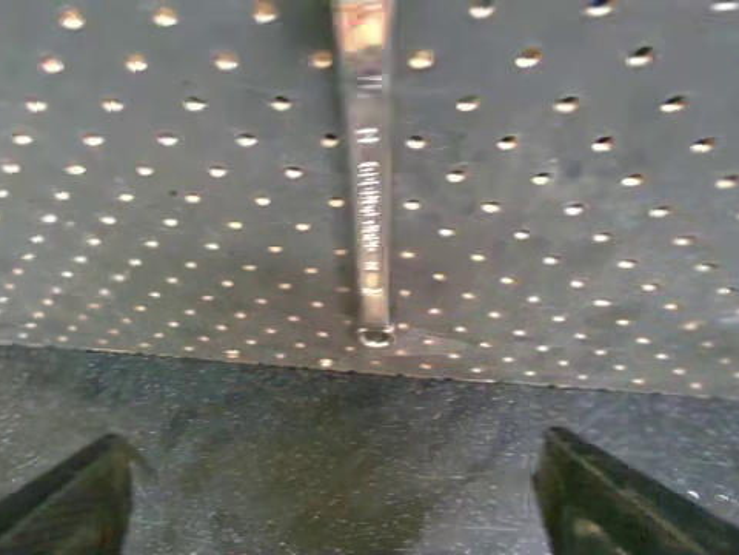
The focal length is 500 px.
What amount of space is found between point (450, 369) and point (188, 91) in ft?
0.605

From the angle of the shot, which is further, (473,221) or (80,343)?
(80,343)

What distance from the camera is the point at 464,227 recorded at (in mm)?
177

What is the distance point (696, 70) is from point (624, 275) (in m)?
0.083

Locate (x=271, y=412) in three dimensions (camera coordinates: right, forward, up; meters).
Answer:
(-0.053, 0.263, -0.072)

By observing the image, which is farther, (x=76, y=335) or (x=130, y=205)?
(x=76, y=335)

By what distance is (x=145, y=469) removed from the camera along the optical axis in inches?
9.75

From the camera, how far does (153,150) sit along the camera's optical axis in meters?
0.156

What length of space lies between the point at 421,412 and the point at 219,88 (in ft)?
0.620

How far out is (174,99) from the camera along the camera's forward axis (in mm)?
141

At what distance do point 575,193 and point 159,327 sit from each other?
0.203m

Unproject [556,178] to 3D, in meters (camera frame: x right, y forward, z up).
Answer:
(0.056, 0.157, 0.030)

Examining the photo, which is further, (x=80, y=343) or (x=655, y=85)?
(x=80, y=343)

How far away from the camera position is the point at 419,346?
0.245 metres

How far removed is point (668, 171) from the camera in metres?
0.152

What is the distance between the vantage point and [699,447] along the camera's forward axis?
0.253 m

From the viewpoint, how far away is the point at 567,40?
0.123 m
